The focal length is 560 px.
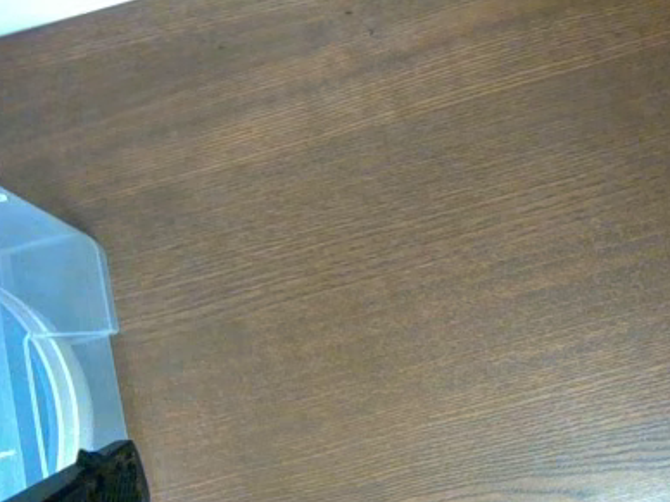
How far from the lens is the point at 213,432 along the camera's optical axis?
0.376 metres

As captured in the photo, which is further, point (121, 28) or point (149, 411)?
point (121, 28)

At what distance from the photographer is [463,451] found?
34.5 cm

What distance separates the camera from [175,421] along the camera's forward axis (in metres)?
0.382

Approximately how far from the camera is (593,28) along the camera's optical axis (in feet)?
1.252

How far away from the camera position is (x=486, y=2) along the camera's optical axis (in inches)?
15.73

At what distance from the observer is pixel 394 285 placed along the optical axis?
0.373 metres

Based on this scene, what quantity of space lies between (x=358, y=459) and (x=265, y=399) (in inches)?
2.85

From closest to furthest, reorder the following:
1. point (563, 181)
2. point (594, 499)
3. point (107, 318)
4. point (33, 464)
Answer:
point (33, 464) → point (594, 499) → point (563, 181) → point (107, 318)

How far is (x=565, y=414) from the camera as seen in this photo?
1.106ft

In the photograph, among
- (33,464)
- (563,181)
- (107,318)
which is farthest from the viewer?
(107,318)

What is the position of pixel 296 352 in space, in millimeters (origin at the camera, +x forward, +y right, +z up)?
(376, -24, -68)

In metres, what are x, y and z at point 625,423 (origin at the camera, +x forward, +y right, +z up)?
(0.329, 0.184, -0.109)

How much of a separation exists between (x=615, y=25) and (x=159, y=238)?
0.356m

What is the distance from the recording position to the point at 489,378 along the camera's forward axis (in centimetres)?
35.0

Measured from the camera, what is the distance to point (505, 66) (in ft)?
1.273

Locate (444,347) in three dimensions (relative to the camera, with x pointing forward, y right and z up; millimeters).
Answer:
(359, 72, -63)

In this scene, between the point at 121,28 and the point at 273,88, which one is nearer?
the point at 273,88

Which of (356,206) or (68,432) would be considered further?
(356,206)

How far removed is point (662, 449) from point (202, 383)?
29.9cm

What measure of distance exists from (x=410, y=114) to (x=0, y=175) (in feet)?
0.978

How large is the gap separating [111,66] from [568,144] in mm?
337

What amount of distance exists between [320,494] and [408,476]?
0.188 ft
